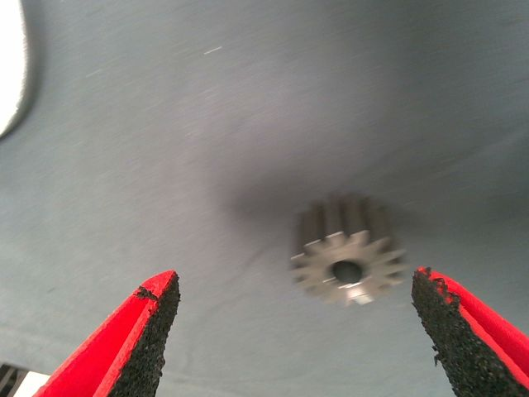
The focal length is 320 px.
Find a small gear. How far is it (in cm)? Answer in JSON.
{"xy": [348, 262], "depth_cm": 12.5}
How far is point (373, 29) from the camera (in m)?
0.09
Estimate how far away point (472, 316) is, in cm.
7.6
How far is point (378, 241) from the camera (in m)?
0.12
